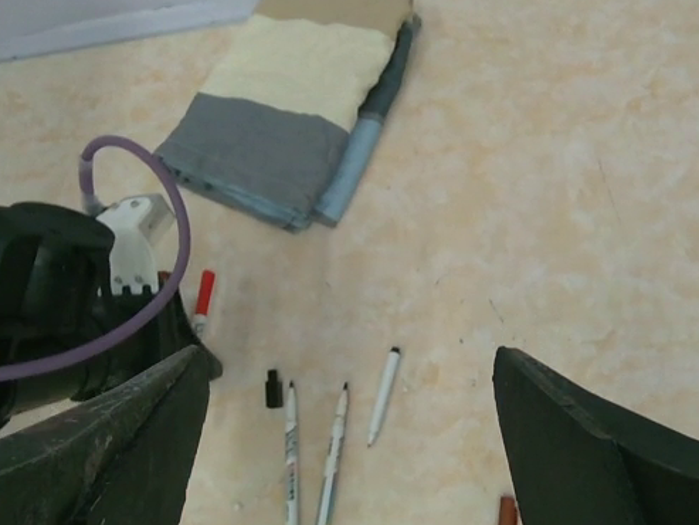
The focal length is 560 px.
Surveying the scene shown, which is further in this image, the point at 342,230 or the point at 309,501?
the point at 342,230

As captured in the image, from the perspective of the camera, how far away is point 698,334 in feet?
1.368

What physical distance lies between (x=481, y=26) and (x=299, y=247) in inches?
11.86

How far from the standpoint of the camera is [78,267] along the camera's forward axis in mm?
321

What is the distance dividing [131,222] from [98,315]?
7.3 centimetres

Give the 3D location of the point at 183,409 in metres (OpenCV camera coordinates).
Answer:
(-0.038, 0.034, 0.128)

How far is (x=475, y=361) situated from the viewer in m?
0.455

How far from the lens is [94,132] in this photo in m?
0.676

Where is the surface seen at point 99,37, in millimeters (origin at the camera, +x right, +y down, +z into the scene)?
(-324, -292, 739)

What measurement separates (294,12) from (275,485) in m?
0.489

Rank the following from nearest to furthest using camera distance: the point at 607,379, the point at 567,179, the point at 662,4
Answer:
1. the point at 607,379
2. the point at 567,179
3. the point at 662,4

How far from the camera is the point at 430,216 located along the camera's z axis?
51.6cm

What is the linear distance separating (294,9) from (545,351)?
0.451 metres

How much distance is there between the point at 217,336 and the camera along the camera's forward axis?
20.75 inches

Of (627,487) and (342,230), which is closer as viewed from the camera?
(627,487)

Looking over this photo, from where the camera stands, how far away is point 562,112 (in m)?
0.521

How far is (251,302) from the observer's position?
53.1cm

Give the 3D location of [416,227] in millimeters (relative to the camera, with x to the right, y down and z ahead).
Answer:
(62, -32, 516)

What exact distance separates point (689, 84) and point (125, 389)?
55.6 centimetres

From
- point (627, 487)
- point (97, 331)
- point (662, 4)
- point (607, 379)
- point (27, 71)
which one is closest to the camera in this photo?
point (627, 487)

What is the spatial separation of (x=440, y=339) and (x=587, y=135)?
0.765ft

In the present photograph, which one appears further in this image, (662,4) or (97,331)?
(662,4)

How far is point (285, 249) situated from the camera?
544mm
